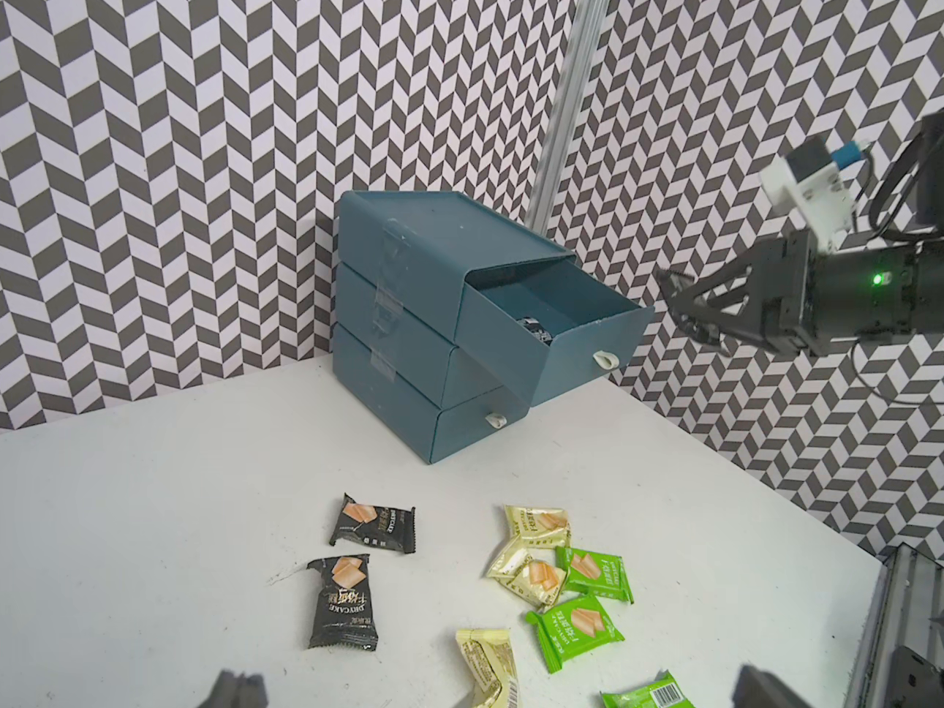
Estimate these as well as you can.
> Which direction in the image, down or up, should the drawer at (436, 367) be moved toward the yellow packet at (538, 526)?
Down.
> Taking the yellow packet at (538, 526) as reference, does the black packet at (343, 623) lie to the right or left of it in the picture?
Left.
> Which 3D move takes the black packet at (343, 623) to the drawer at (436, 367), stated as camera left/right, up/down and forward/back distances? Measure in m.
0.068 m to the right, 0.199 m up and 0.121 m forward.
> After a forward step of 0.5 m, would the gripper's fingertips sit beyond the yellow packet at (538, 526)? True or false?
True.
